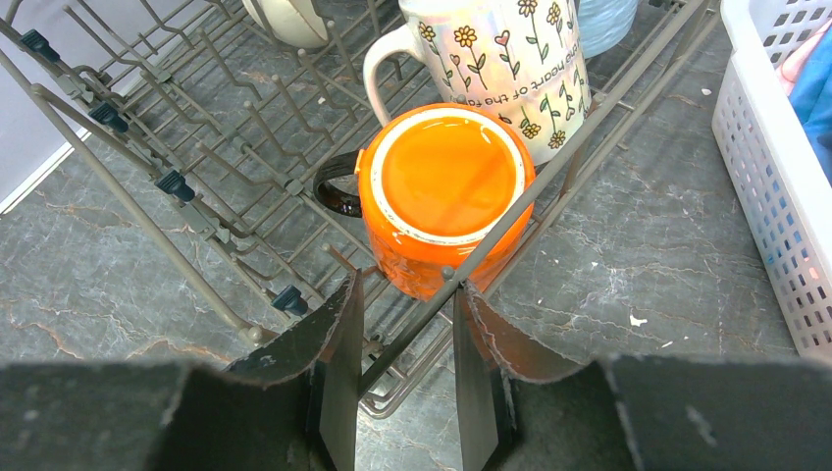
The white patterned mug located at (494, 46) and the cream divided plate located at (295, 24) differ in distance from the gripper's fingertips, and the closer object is the white patterned mug.
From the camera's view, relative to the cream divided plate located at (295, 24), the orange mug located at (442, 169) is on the right.
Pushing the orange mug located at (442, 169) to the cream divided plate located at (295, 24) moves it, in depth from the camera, farther
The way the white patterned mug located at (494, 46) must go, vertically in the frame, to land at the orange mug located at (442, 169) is down.
